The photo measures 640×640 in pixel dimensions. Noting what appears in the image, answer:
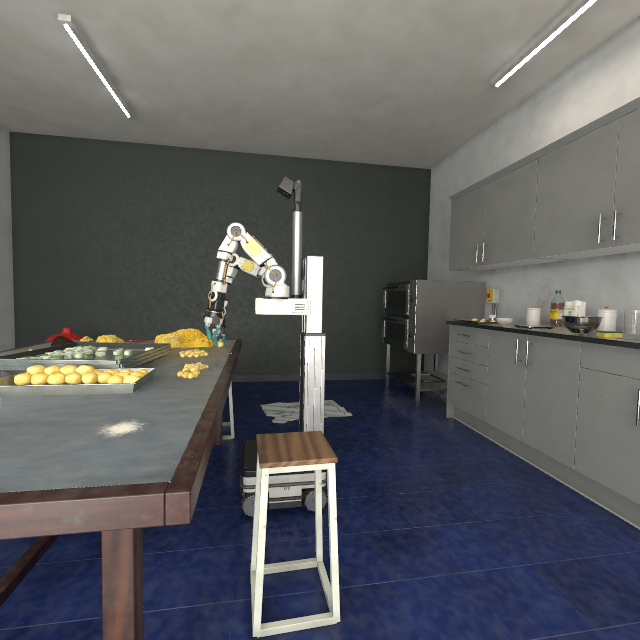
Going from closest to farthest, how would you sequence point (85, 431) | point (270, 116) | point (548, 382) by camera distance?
point (85, 431) < point (548, 382) < point (270, 116)

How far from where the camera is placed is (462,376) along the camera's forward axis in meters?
3.148

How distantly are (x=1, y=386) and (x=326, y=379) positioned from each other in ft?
12.996

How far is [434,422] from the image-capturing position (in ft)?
10.682

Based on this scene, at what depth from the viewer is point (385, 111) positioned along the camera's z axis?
3.487 meters

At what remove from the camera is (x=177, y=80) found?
3.055m

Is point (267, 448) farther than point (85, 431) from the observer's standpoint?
Yes

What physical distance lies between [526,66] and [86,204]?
4.609 m

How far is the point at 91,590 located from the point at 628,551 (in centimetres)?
220.9

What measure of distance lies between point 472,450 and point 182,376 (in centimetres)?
218.9

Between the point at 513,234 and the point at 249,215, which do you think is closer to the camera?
the point at 513,234

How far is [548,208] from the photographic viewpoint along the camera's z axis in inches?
100.57

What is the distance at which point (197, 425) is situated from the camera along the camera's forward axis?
0.897 m

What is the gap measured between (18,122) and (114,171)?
95.4cm

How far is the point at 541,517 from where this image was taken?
1.836 meters

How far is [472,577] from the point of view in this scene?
142.6 cm

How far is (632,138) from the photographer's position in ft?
6.522

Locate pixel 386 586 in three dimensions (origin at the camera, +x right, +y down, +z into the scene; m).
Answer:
(0.252, 1.008, 1.372)

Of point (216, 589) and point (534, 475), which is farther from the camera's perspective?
point (534, 475)

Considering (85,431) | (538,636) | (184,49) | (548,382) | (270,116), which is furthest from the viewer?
(270,116)

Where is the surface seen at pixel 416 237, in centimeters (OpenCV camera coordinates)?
(133.0, -113.7, 499.6)

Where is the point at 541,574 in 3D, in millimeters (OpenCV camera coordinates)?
(885, 1017, 1449)

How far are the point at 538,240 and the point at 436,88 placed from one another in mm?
1586
